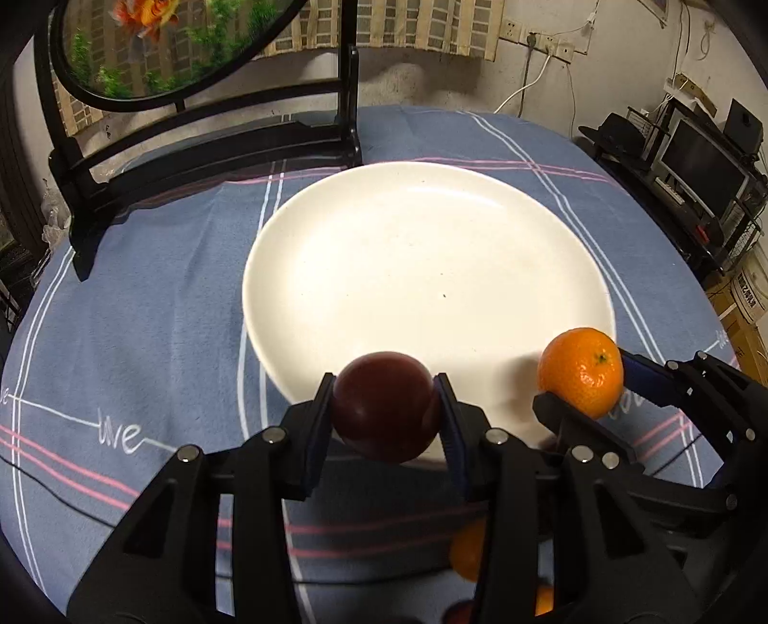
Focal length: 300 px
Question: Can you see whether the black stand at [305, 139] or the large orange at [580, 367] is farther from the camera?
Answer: the black stand

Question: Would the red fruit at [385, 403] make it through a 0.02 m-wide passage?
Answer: nope

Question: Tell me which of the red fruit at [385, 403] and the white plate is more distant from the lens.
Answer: the white plate

